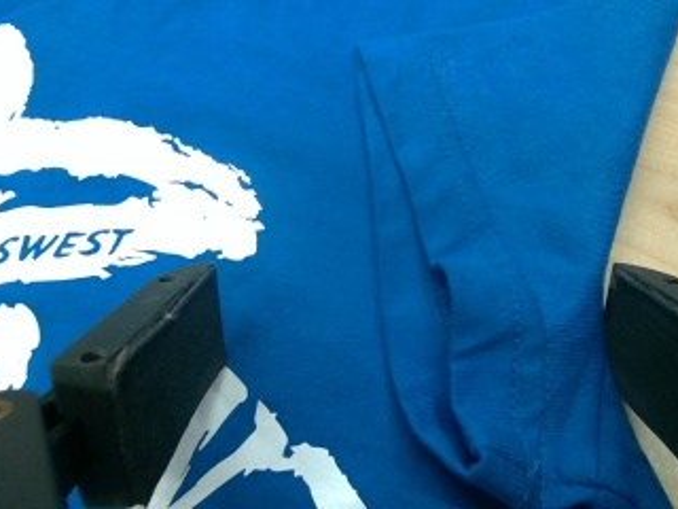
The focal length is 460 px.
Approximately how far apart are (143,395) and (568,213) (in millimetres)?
84

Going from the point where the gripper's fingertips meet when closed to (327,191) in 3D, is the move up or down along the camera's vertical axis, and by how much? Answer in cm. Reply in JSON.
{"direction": "up", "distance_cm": 2.0}

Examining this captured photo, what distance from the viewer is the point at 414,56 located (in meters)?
0.118

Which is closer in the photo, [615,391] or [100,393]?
[100,393]

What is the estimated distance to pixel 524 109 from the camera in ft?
0.348

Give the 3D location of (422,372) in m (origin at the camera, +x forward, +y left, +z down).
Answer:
(0.081, -0.015, 0.021)

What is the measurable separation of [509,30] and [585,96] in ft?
0.097

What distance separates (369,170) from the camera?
101 millimetres

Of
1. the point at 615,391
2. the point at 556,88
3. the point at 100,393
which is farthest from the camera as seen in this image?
the point at 556,88

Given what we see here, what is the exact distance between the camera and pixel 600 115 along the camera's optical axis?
0.343 ft

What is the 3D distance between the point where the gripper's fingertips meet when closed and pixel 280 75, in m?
0.069

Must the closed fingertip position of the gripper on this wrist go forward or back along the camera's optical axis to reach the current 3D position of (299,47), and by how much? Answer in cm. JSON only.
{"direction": "forward", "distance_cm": 2.4}

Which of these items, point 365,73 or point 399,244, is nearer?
point 399,244

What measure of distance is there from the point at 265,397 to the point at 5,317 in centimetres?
6.8

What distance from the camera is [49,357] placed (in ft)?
0.327

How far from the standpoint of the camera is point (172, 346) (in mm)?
71

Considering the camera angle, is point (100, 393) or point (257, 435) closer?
point (100, 393)

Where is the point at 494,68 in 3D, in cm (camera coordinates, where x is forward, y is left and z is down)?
(11.4, -4.0, -4.7)

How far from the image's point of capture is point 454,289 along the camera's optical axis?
0.085 m

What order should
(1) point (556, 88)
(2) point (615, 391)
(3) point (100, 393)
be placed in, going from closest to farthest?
(3) point (100, 393) → (2) point (615, 391) → (1) point (556, 88)

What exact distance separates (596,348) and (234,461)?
2.66 inches

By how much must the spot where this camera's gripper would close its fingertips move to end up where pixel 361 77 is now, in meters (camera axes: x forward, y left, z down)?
(0.017, 0.010, -0.056)

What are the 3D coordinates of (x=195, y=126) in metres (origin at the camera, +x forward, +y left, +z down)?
(0.126, 0.038, -0.034)

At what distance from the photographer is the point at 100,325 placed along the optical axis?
6.8cm

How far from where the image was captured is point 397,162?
10.0 centimetres

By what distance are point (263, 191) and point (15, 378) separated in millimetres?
67

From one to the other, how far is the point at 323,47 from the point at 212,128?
0.134ft
